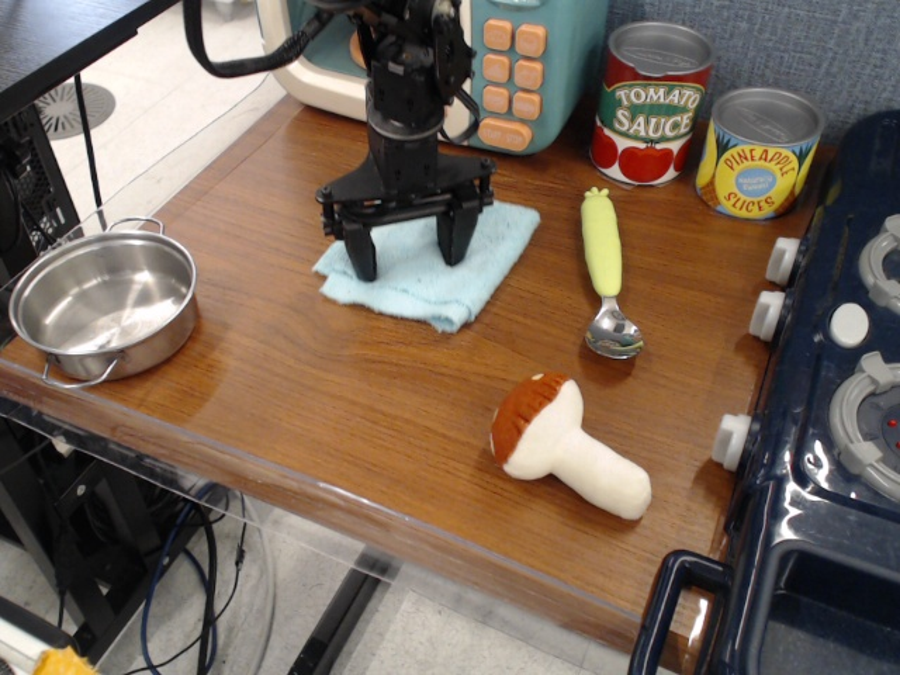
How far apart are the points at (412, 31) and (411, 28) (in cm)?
0.3
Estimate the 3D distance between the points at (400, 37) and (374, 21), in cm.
1.8
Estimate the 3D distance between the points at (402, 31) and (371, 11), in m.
0.026
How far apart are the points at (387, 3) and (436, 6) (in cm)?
3.6
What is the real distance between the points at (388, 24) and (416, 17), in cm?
2.4
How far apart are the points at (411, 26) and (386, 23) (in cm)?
2.3
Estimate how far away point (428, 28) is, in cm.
38.8
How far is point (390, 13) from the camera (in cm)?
35.2
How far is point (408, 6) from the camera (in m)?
0.363
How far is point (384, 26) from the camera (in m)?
0.356
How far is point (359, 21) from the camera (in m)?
0.372
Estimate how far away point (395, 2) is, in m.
0.352
